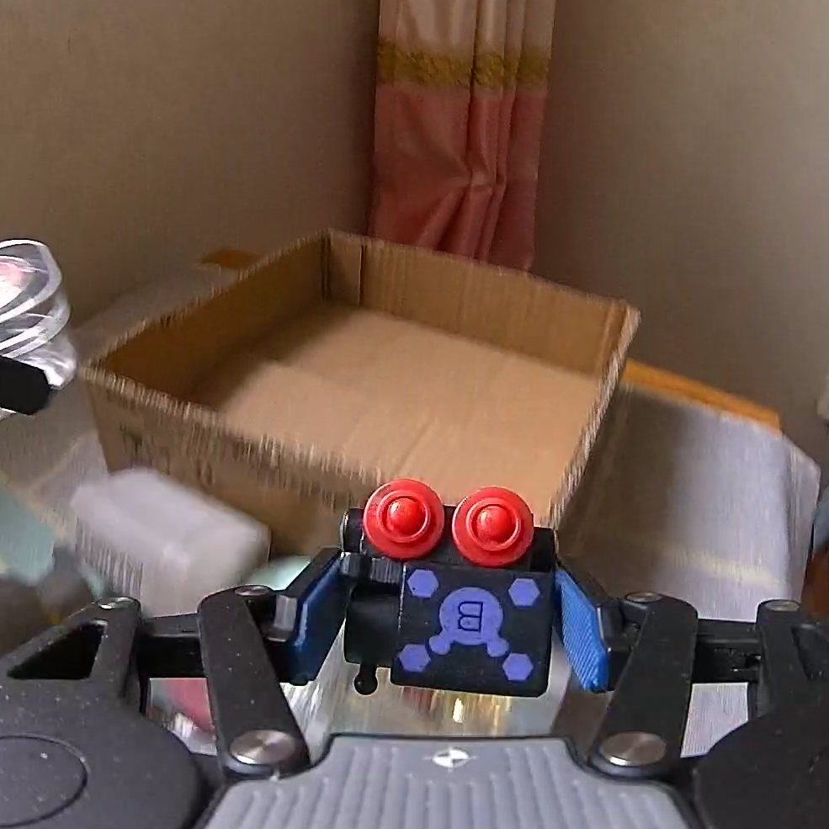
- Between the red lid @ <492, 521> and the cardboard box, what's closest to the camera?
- The red lid.
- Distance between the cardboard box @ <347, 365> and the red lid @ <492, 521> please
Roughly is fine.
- 13 inches.
